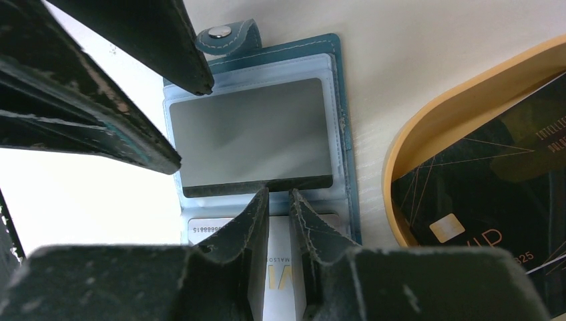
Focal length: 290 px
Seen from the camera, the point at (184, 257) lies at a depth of 1.3 inches.
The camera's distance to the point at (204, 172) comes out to 6.4 inches.
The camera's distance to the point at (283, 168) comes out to 5.9 inches.
